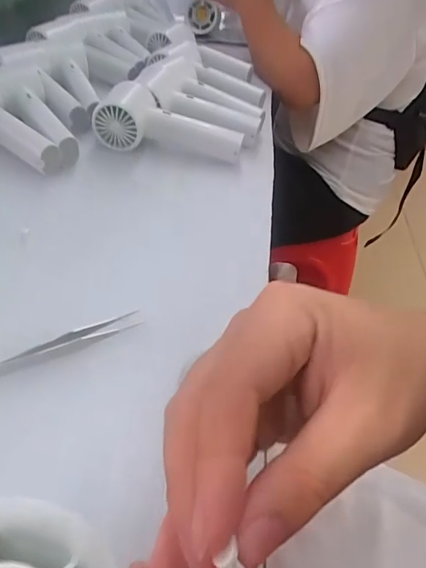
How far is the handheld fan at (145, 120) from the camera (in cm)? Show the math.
Edges: (92, 118), (242, 135)
Physical span ≈ 16.1 cm
Apparent span = √((242 - 92)² + (135 - 118)²) = 151 px
Focal length ≈ 480 px
Distance = focal length × physical span / apparent span = 480 × 16.1 / 151 = 51.2 cm
